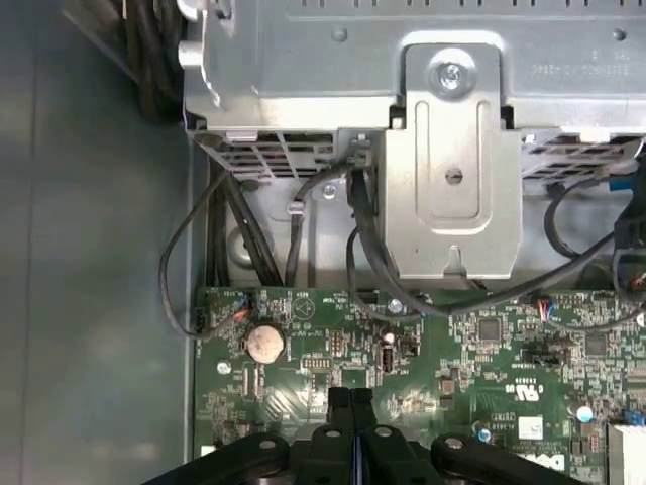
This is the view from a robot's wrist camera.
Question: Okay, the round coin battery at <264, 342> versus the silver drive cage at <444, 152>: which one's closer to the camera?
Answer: silver drive cage

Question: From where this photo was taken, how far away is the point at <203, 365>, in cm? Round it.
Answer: 22

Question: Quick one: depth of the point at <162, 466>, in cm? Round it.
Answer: 19

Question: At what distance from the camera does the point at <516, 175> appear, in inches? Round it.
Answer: 6

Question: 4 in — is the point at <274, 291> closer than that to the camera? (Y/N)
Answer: N

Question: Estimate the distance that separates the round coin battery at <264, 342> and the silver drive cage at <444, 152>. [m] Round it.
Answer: 0.13

